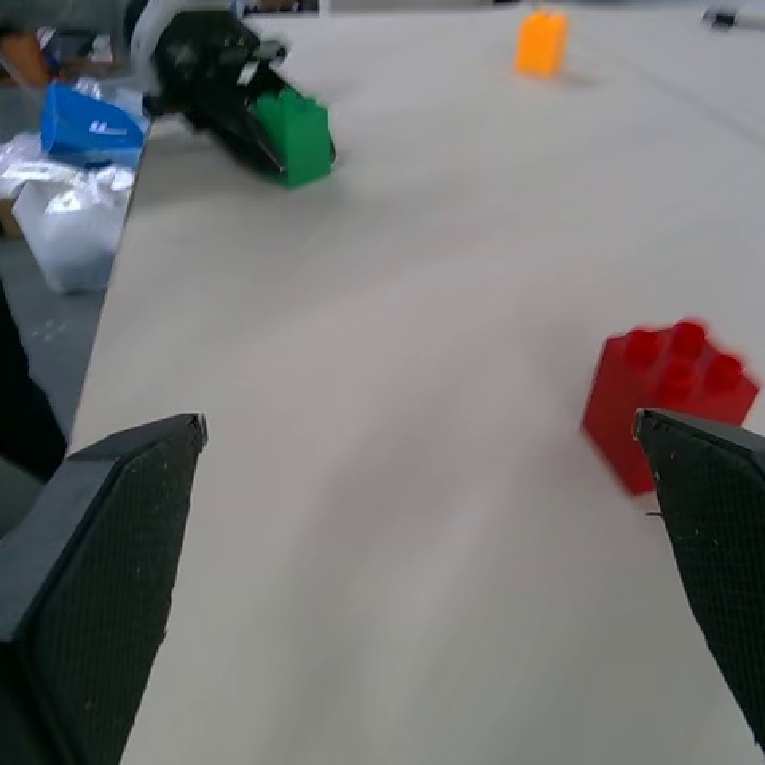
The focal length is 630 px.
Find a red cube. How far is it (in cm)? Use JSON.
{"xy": [663, 392], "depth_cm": 17.0}
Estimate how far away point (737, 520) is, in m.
0.076
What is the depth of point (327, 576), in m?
0.172
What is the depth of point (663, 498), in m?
0.097
